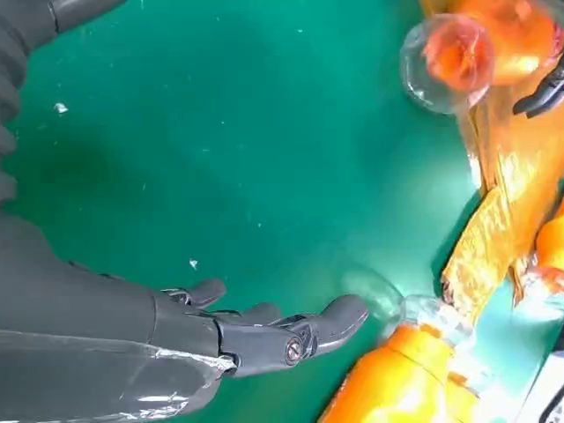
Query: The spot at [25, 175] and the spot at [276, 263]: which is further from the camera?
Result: the spot at [276, 263]
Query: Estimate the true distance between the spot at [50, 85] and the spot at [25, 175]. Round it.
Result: approx. 4 cm
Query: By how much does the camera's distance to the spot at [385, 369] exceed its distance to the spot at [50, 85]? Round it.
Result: approx. 13 cm
